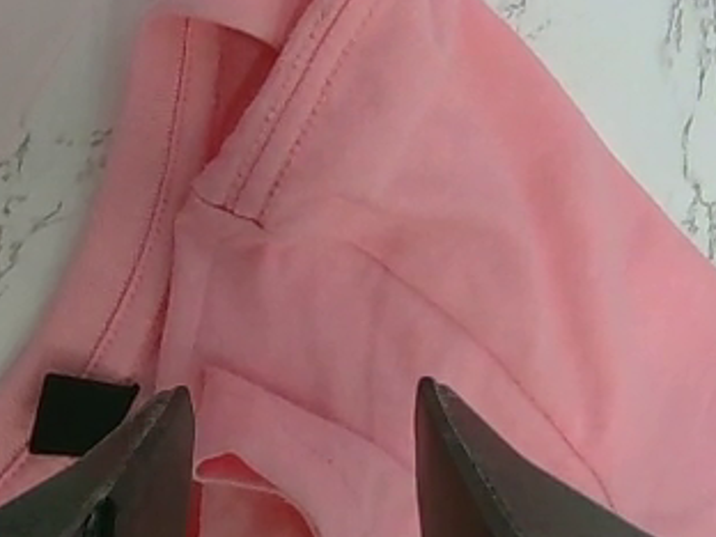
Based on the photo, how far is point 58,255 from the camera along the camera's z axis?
0.171m

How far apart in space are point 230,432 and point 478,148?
83mm

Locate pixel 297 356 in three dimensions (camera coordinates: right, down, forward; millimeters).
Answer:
(-13, 19, 195)

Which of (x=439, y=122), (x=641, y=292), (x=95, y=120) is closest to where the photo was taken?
(x=95, y=120)

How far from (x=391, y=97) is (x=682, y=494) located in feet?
0.579

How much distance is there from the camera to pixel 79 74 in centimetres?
16.7

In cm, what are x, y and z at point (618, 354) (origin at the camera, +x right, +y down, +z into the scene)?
(6.9, 2.3, 24.3)

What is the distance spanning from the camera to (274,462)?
0.184 m

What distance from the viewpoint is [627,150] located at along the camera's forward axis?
0.246 metres

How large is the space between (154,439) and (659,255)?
18.4 centimetres

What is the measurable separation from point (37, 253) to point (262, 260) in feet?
0.148

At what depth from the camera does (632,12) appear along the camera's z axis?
0.237 m

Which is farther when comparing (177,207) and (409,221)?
(409,221)

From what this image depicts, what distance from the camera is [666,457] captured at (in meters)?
0.279

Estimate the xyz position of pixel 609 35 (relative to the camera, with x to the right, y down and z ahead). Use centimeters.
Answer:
(6.4, -5.9, 23.4)

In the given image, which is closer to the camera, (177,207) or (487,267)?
(177,207)

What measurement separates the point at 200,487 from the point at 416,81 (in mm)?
94

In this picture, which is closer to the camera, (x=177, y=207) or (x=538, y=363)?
(x=177, y=207)

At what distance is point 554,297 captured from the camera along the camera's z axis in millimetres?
226

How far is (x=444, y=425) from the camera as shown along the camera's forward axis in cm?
12.2

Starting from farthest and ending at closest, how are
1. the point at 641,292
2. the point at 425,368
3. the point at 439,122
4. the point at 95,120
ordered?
the point at 641,292 > the point at 425,368 > the point at 439,122 > the point at 95,120

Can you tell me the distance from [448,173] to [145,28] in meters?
0.071

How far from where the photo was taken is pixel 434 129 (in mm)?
193
